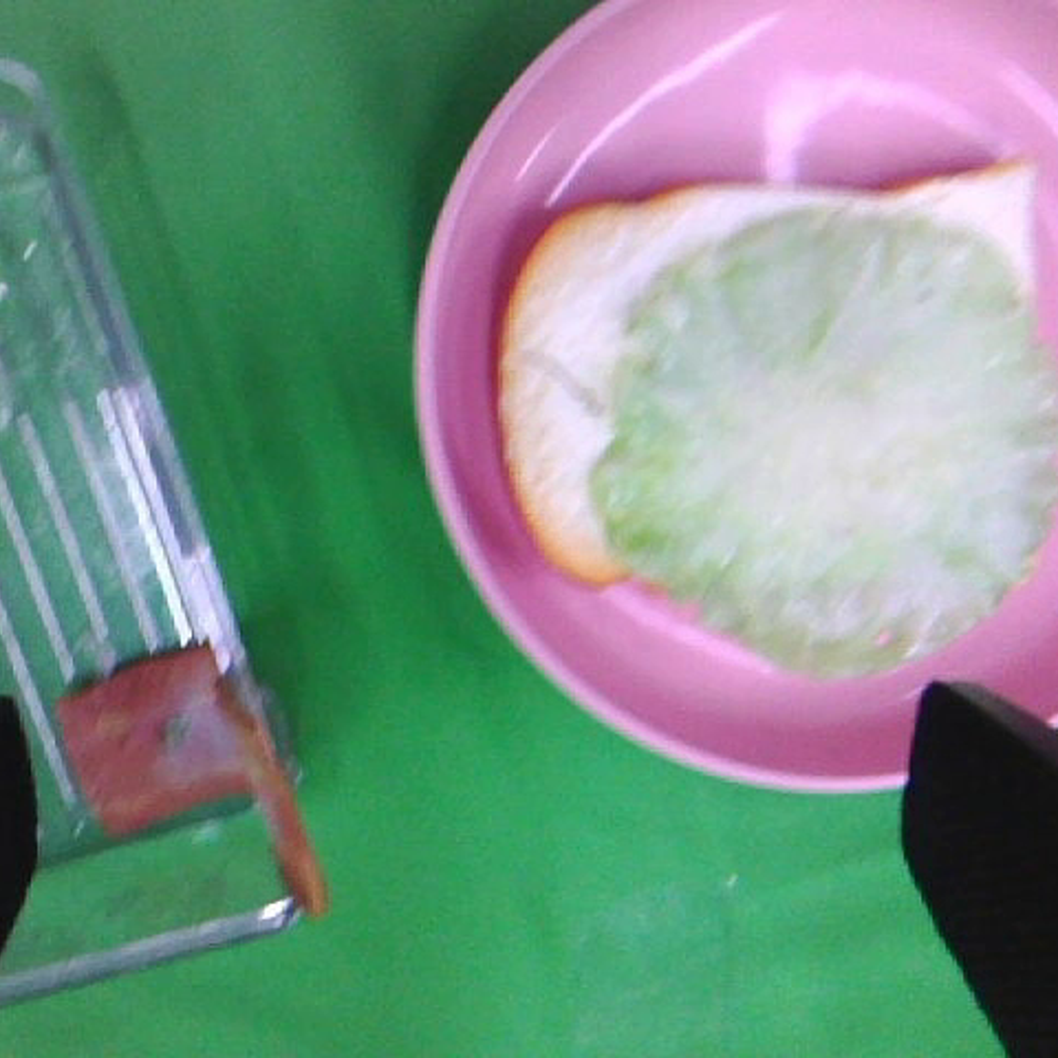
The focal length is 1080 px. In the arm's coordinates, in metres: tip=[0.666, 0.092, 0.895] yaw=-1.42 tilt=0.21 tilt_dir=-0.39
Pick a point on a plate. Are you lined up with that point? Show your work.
Plate: pixel (662, 93)
Where the gripper would land: (390, 490)
Gap right in the image ≈ 0.062 m
Gap up in the image ≈ 0.096 m
Image right, in the arm's axes = (cos(yaw), sin(yaw)) = (cos(-1.42), sin(-1.42)) = (0.150, -0.989)
Image up, in the arm's axes = (-sin(yaw), cos(yaw)) = (0.989, 0.150)
Move = gap right × image right + gap up × image up = 0.062 × (0.150, -0.989) + 0.096 × (0.989, 0.150) = (0.104, -0.047) m
Goal = tip + move = (0.666, 0.092) + (0.104, -0.047) = (0.770, 0.045) m
Distance to move = √(0.104² + (-0.047)²) = 0.114 m
Lined up (within 0.02 m)? 0.114 ≥ 0.02, so no
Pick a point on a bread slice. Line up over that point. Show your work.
Bread slice: pixel (602, 252)
Where the gripper would land: (390, 490)
Gap right in the image ≈ 0.046 m
Gap up in the image ≈ 0.059 m
Image right, in the arm's axes = (cos(yaw), sin(yaw)) = (cos(-1.42), sin(-1.42)) = (0.150, -0.989)
Image up, in the arm's axes = (-sin(yaw), cos(yaw)) = (0.989, 0.150)
Move = gap right × image right + gap up × image up = 0.046 × (0.150, -0.989) + 0.059 × (0.989, 0.150) = (0.065, -0.037) m
Goal = tip + move = (0.666, 0.092) + (0.065, -0.037) = (0.731, 0.055) m
Distance to move = √(0.065² + (-0.037)²) = 0.075 m
Lined up to begin with (within 0.02 m)? 0.075 ≥ 0.02, so no
